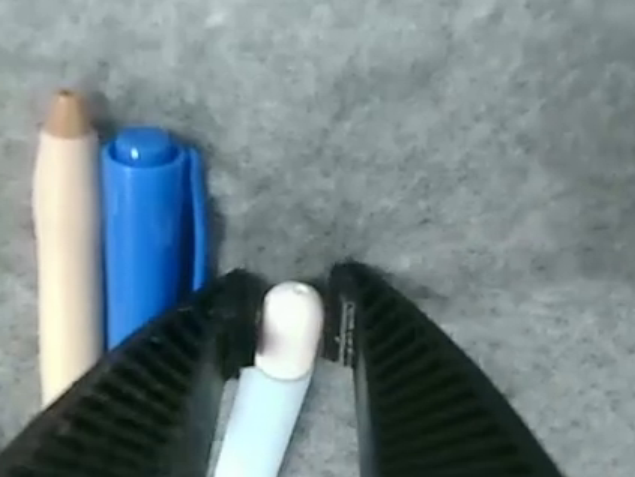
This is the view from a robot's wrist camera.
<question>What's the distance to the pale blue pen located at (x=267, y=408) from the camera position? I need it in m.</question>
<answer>Roughly 0.124m.</answer>
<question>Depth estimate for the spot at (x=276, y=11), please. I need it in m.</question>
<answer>0.093m from the camera.</answer>
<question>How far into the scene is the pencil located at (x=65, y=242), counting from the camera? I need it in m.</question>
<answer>It's 0.108m away.</answer>
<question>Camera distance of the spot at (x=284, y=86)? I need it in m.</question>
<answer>About 0.099m.</answer>
